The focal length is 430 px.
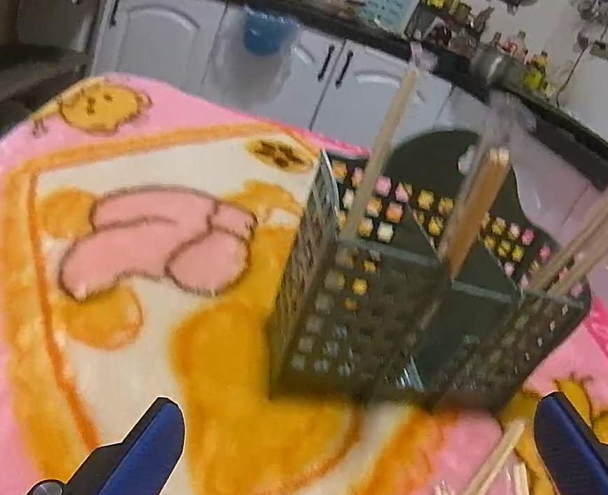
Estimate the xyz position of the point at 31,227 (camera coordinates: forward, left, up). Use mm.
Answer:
(283, 209, 20)

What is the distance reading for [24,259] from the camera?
0.255 metres

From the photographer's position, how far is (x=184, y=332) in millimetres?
255

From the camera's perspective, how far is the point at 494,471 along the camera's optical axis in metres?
0.223

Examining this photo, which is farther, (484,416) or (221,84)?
(221,84)

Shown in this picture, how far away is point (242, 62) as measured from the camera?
135.7 centimetres

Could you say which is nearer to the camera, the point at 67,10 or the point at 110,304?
the point at 110,304

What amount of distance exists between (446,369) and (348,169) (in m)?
0.134

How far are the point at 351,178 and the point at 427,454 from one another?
171 mm

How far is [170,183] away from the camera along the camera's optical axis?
40.0 centimetres

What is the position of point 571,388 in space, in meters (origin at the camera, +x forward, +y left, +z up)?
(0.310, -0.231, -0.120)

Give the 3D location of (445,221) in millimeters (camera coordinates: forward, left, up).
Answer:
(270, -91, 18)

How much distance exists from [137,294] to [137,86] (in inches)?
17.36

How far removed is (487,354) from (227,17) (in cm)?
136.9

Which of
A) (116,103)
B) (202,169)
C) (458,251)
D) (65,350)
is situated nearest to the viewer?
(458,251)

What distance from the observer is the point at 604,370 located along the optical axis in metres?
0.378

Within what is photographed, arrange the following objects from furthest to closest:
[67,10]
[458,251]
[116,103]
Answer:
1. [67,10]
2. [116,103]
3. [458,251]

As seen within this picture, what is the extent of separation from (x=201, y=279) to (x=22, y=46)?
1.494 m

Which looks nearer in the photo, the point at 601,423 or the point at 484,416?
the point at 484,416

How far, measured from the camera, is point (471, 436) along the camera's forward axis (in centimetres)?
25.3

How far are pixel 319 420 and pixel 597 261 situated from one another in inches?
7.80

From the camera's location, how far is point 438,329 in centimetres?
22.8

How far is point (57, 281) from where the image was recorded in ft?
0.826
